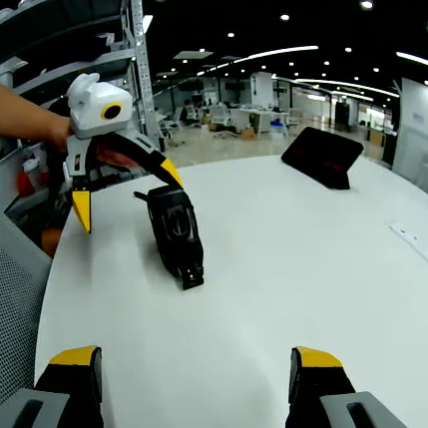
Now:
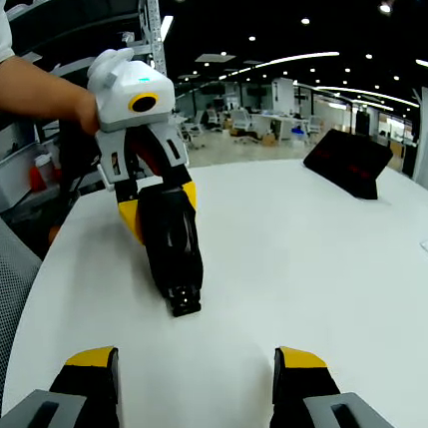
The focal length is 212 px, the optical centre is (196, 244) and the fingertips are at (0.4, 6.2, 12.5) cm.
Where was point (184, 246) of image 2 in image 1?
[187, 237]
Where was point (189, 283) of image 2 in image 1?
[192, 262]
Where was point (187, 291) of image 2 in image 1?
[191, 269]
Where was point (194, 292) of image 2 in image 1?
[198, 269]
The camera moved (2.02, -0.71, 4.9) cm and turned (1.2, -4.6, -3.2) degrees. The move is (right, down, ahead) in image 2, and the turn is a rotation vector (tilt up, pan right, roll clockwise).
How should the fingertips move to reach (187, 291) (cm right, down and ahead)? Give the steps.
Match in image 1: (191, 269)
Lens distortion: small
Corrected for the turn = (191, 269) rotated by (-1.2, 4.6, 3.2) degrees = (207, 274)
Parallax in x = 207 - 187 = 20 px
Pixels from centre = 207 - 196 = 11 px
Depth = (focal length * move right - pixels from centre * move ahead) / parallax = (212 * 2.02 - 11 * 4.9) / 20 = (428.24 - 53.9) / 20 = 374.34 / 20 = 18.7 cm
Right of the camera: about -0.9 cm
Down from the camera: about 4.3 cm
From the fingertips = (right, down, depth) - fingertips = (-0.9, 4.3, 18.7) - (0.4, 6.2, 12.5) = (-1.3, -1.9, 6.2) cm
If I closed now, would that point be between the fingertips? no
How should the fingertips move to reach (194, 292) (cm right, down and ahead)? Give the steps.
Match in image 1: (198, 269)
Lens distortion: small
Corrected for the turn = (198, 269) rotated by (-1.2, 4.6, 3.2) degrees = (214, 274)
Parallax in x = 214 - 194 = 20 px
Pixels from centre = 214 - 196 = 18 px
Depth = (focal length * move right - pixels from centre * move ahead) / parallax = (212 * 2.02 - 18 * 4.9) / 20 = (428.24 - 88.2) / 20 = 340.04 / 20 = 17.0 cm
Right of the camera: about -0.2 cm
Down from the camera: about 4.0 cm
From the fingertips = (right, down, depth) - fingertips = (-0.2, 4.0, 17.0) - (0.4, 6.2, 12.5) = (-0.6, -2.2, 4.5) cm
If I closed now, would that point be between the fingertips? no
